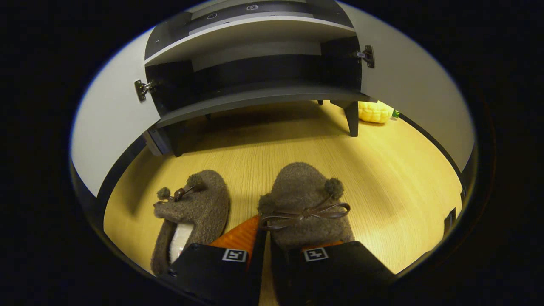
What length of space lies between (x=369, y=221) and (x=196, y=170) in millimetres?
338

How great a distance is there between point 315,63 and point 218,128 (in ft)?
1.481

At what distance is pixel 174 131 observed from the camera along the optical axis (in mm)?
289

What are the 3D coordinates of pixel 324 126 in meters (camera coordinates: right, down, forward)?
(0.142, -0.091, 0.345)

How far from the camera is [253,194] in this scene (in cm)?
20.7

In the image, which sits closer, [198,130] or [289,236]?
[289,236]

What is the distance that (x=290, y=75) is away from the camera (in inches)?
16.58

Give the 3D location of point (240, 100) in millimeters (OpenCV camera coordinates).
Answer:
(-57, -113, 217)

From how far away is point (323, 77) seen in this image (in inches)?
14.98

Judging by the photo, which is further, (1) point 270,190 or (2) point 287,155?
(2) point 287,155

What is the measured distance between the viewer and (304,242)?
0.267 ft

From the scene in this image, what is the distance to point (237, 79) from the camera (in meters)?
0.423

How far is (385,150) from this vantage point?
0.798ft

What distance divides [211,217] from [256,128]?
30.0cm

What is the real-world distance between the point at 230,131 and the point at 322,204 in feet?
1.130

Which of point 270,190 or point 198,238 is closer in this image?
point 198,238

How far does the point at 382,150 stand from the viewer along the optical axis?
0.805 feet

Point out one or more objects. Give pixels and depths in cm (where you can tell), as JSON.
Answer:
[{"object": "shoe cabinet", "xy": [254, 91], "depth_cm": 27.2}, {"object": "wooden floor", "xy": [395, 178]}]
